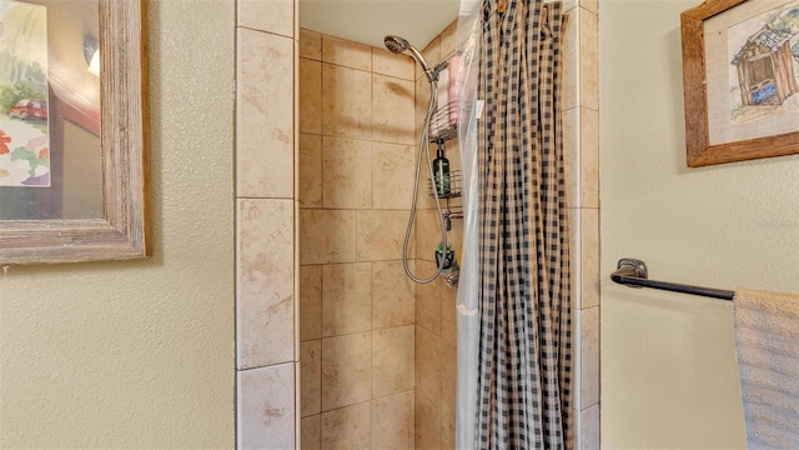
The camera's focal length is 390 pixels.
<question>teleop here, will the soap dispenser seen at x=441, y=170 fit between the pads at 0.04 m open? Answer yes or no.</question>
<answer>no</answer>
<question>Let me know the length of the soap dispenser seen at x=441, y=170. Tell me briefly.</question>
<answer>Approximately 0.20 m.</answer>
